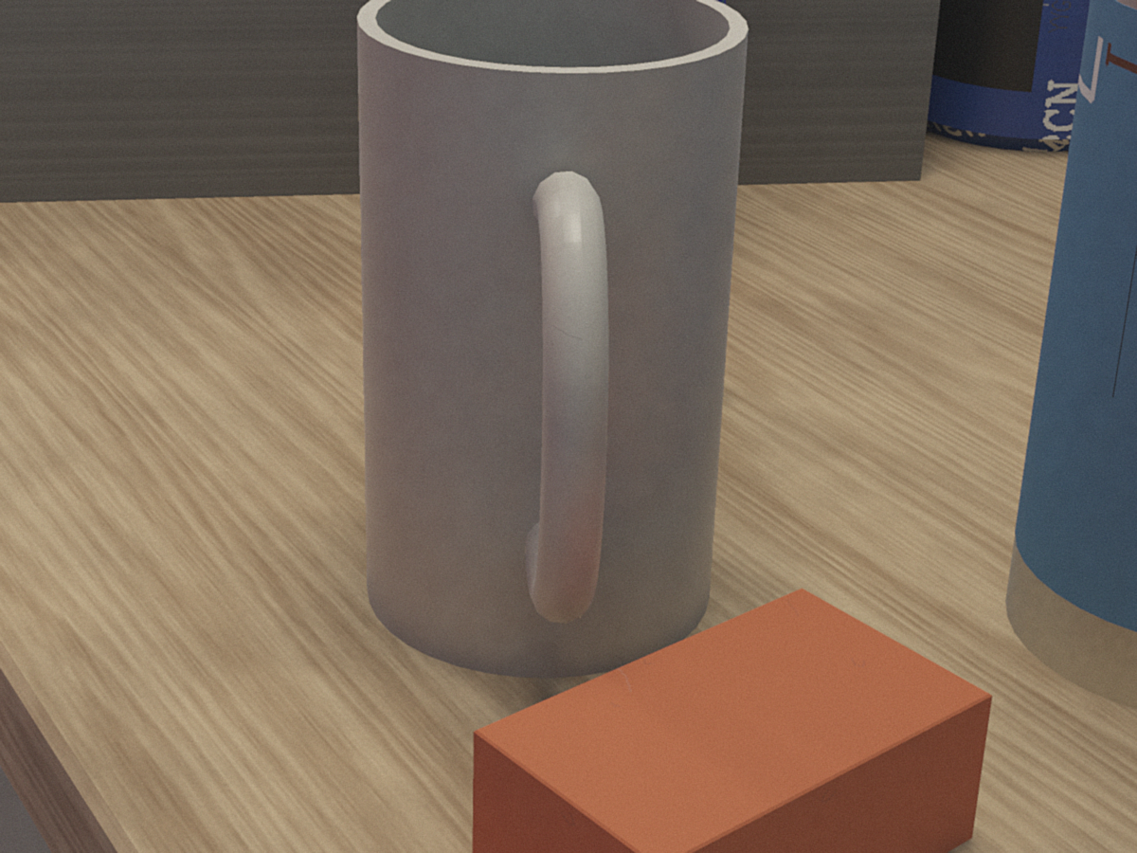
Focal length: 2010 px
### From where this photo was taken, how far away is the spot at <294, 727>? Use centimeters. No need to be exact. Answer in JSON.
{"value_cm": 34}

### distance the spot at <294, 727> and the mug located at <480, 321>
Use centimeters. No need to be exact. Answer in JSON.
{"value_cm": 8}

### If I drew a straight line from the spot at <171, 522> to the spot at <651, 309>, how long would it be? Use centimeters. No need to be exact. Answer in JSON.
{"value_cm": 12}

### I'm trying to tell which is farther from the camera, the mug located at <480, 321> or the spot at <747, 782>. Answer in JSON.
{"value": "mug located at <480, 321>"}

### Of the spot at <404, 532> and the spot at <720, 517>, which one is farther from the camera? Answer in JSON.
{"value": "spot at <720, 517>"}

